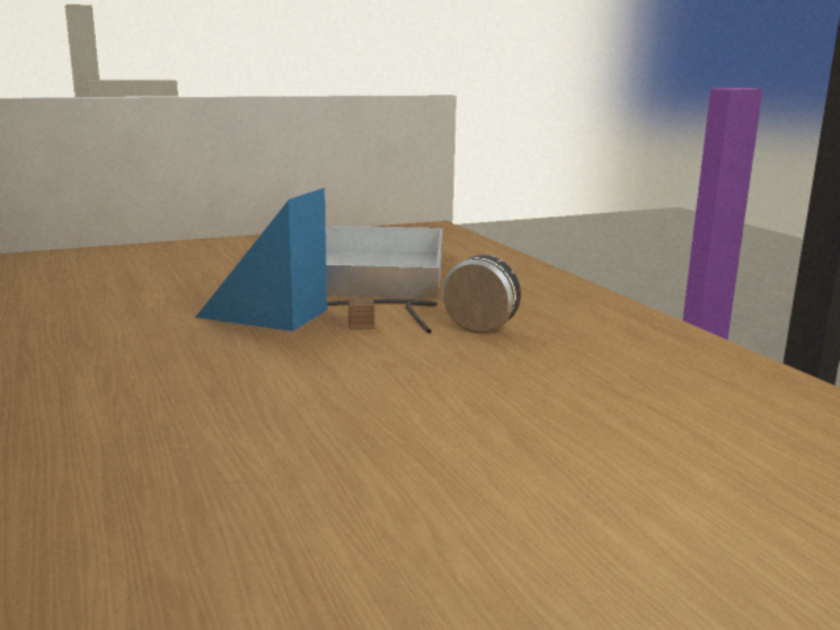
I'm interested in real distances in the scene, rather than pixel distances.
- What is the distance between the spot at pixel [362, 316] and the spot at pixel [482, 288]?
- 5 inches
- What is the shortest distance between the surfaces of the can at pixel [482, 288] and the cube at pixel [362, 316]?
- 3 inches
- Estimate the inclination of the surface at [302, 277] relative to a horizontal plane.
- 90°
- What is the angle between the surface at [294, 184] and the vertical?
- 0°
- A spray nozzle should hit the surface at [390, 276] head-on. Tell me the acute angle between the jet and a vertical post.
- 90°
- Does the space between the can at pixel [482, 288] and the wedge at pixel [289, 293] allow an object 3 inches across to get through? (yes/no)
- Yes
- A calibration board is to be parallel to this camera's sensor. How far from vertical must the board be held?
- 18°
